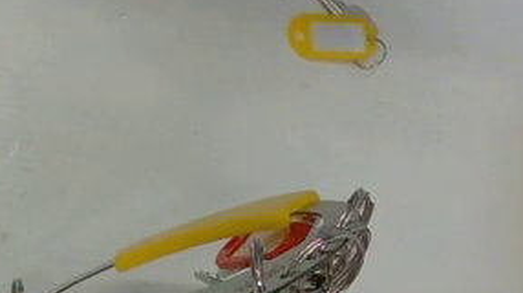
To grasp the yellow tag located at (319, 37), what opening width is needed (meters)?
0.023
